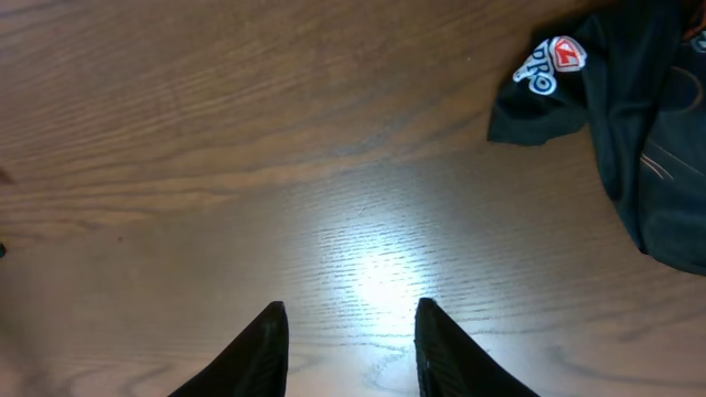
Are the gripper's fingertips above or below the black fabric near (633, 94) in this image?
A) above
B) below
B
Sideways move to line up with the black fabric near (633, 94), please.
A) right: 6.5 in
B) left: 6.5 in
A
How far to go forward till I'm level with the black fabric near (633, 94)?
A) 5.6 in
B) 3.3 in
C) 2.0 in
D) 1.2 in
A
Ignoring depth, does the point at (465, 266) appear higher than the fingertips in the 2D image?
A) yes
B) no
A
